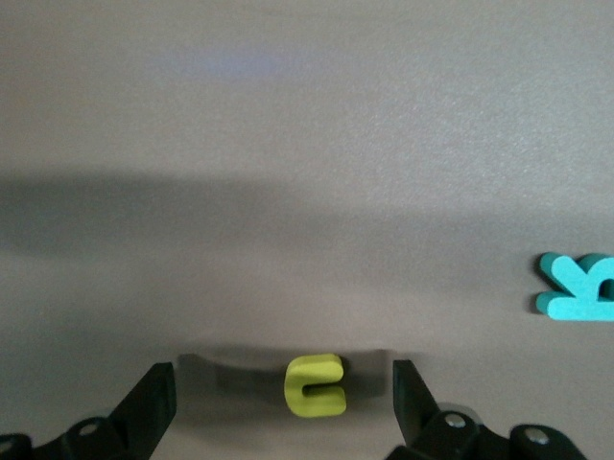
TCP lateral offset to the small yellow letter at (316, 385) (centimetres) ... right by 1.4
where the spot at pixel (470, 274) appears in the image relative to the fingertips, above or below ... above
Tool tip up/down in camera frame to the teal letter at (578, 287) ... up
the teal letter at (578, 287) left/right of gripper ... right
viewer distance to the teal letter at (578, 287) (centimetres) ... 14.1
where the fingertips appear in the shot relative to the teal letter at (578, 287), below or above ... below
